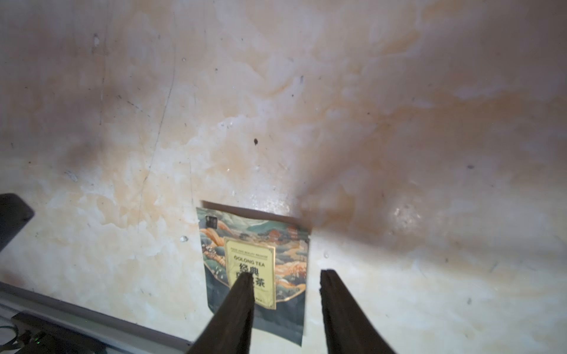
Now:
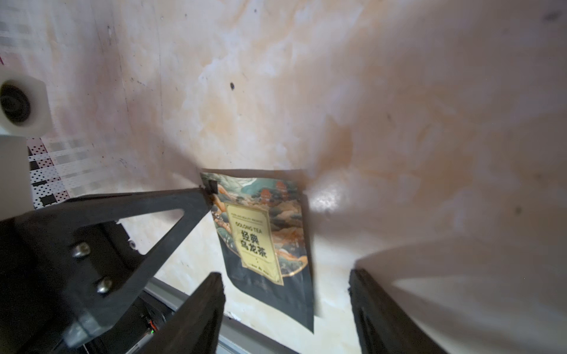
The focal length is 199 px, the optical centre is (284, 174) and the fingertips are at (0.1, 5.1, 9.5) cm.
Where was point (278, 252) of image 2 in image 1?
[277, 282]
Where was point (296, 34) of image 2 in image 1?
[325, 124]
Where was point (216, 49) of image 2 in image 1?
[245, 108]
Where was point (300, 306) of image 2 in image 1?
[290, 326]
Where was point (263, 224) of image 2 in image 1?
[268, 258]
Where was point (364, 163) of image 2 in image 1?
[361, 221]
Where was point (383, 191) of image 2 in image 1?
[371, 241]
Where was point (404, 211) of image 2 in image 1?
[383, 256]
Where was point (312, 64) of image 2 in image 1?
[334, 147]
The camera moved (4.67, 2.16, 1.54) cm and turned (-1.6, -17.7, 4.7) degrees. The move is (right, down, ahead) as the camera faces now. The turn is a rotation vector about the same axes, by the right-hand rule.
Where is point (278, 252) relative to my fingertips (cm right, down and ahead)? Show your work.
Same point in image 1: (277, 282)
Lens distortion: small
Without the rotation = (277, 282) rotated by (1.6, 17.7, -4.7) degrees = (349, 277)
Disparity in x = 349 - 278 = 71 px
Pixels from centre = 349 - 284 = 65 px
Depth = (focal length * move right - pixels from centre * move ahead) / disparity = (199 * 4.67 - 65 * 1.54) / 71 = (929.33 - 100.1) / 71 = 829.23 / 71 = 11.7 cm
Right of the camera ~ -0.3 cm
Down from the camera ~ 4.3 cm
Offset = (right, down, depth) - fingertips = (-0.3, 4.3, 11.7) - (0.1, 5.1, 9.5) = (-0.4, -0.8, 2.2) cm
Between the fingers? no
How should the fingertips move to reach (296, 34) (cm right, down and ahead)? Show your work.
Same point in image 1: (325, 124)
Lens distortion: small
Without the rotation = (325, 124) rotated by (1.6, 17.7, -4.7) degrees = (391, 105)
Disparity in x = 391 - 296 = 95 px
Pixels from centre = 391 - 284 = 107 px
Depth = (focal length * move right - pixels from centre * move ahead) / disparity = (199 * 4.67 - 107 * 1.54) / 95 = (929.33 - 164.78) / 95 = 764.55 / 95 = 8.0 cm
Right of the camera ~ 0.5 cm
Down from the camera ~ -5.3 cm
Offset = (right, down, depth) - fingertips = (0.5, -5.3, 8.0) - (0.1, 5.1, 9.5) = (0.4, -10.4, -1.5) cm
Between the fingers? no
